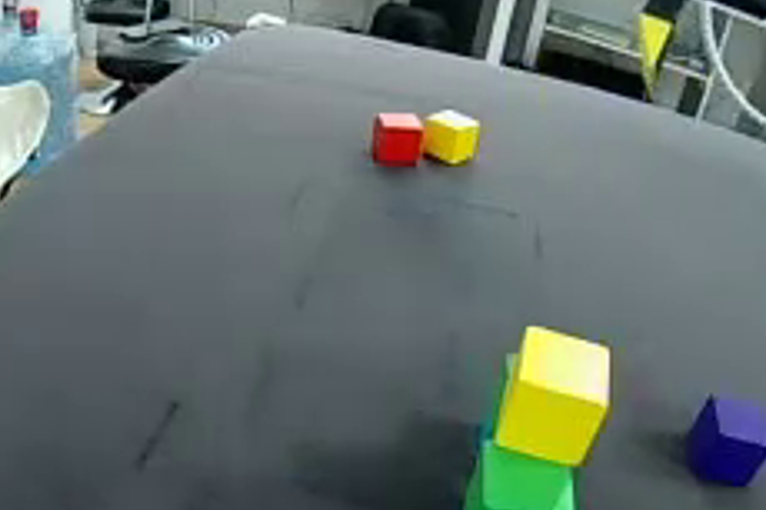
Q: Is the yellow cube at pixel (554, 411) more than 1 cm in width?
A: Yes.
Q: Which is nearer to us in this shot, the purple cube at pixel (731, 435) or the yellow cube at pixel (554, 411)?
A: The yellow cube.
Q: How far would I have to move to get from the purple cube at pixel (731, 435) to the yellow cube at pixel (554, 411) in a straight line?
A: 13.6 cm.
